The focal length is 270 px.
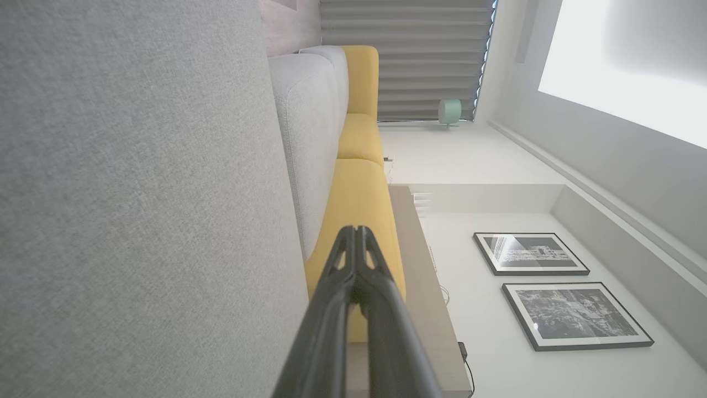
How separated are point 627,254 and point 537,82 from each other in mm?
2082

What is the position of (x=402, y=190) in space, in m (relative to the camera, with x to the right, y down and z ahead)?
(0.382, -0.152, 2.075)

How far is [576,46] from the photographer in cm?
230.1

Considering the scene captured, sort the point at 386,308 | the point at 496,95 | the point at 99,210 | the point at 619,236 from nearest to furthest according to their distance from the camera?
the point at 386,308, the point at 99,210, the point at 619,236, the point at 496,95

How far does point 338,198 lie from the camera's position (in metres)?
1.33

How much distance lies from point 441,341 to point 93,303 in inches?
43.90

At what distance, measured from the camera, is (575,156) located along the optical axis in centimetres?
232.2

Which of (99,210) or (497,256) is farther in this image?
(497,256)

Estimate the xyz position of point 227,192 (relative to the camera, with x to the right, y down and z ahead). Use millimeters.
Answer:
(-117, -17, 251)

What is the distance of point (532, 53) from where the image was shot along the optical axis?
2900 mm

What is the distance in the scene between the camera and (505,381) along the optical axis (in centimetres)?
119.5

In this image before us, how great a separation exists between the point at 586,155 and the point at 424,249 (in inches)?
73.27

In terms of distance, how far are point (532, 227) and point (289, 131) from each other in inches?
87.62

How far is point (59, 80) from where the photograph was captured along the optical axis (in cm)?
11.3

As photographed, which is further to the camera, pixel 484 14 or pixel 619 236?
pixel 484 14

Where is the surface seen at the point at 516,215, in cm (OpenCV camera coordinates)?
(139.6, 4.4, 228.8)

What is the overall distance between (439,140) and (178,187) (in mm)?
3185

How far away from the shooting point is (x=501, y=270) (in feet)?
5.65

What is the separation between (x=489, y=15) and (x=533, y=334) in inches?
139.74

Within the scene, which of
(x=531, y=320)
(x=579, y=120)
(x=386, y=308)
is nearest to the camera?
(x=386, y=308)

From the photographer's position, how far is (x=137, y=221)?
6.17 inches

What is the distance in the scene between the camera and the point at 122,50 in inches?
5.64

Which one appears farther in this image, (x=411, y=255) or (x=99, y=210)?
(x=411, y=255)
